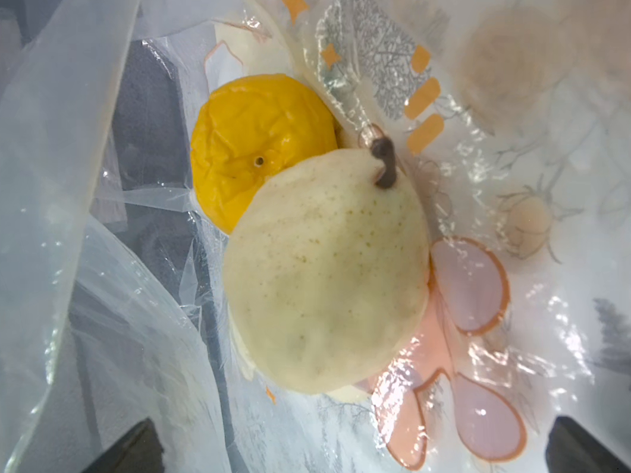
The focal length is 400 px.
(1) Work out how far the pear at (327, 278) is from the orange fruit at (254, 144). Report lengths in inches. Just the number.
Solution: 2.8
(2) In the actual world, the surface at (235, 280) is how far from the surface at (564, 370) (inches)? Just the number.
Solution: 4.0
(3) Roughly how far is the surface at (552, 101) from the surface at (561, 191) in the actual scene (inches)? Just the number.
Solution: 0.8
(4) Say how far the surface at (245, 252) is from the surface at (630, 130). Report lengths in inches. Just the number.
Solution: 4.4
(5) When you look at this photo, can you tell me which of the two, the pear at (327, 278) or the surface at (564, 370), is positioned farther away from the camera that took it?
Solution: pear at (327, 278)
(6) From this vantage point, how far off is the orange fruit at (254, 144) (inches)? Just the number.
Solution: 6.6
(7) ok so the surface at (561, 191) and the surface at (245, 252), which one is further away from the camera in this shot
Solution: surface at (245, 252)
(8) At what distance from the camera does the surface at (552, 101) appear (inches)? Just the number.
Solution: 3.6
